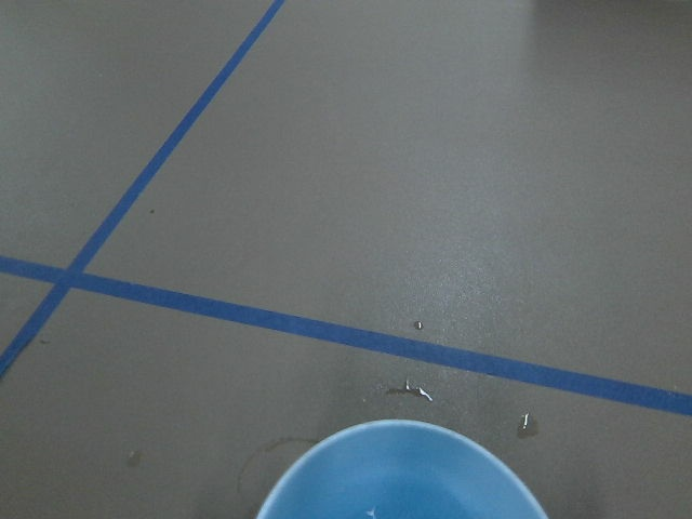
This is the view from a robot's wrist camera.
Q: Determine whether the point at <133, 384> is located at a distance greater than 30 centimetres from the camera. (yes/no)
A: No
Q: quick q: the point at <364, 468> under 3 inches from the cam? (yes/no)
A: No
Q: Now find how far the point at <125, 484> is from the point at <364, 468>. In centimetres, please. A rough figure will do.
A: 12 centimetres
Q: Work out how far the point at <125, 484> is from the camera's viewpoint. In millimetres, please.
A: 205 millimetres
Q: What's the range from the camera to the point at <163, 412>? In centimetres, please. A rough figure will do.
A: 22 centimetres
